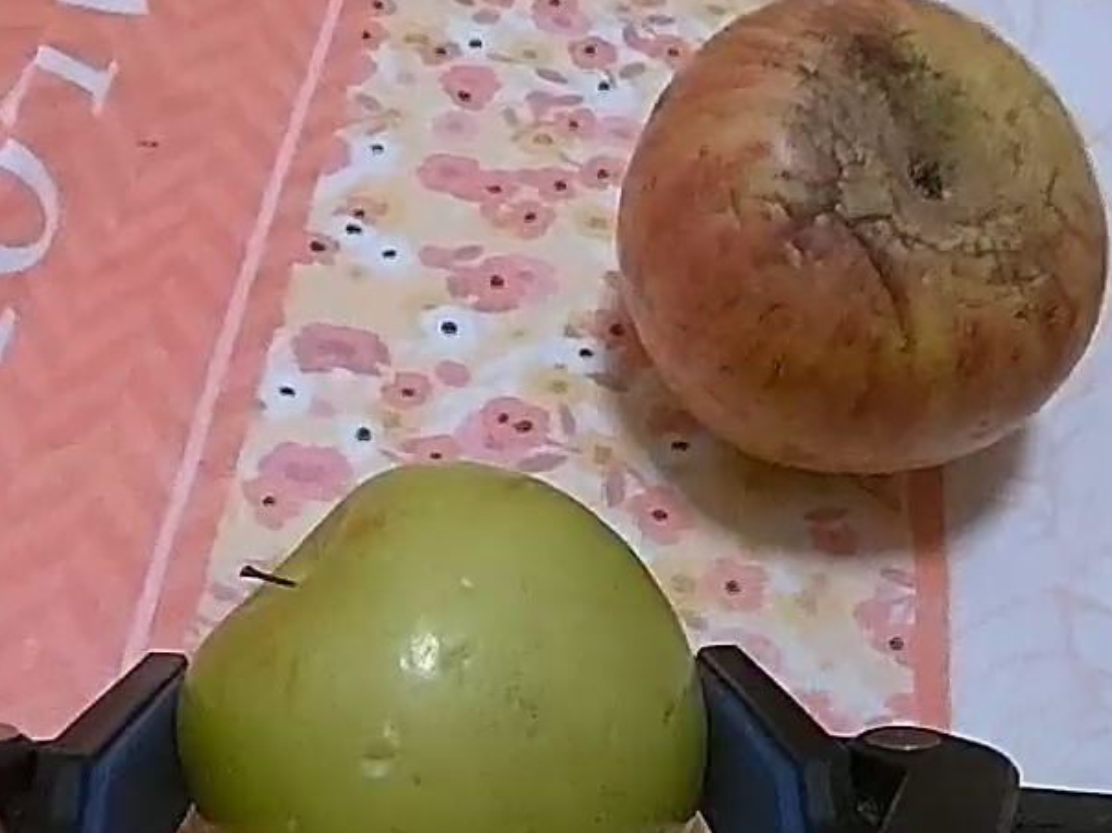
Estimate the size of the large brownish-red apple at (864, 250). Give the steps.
Physical size ≈ 6.7 cm
Opposite edges: (746, 13), (968, 456)
Apparent size = √((968 − 746)² + (456 − 13)²) = 496 px
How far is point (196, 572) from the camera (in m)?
0.192
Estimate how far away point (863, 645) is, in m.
0.192
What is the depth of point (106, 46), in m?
0.240
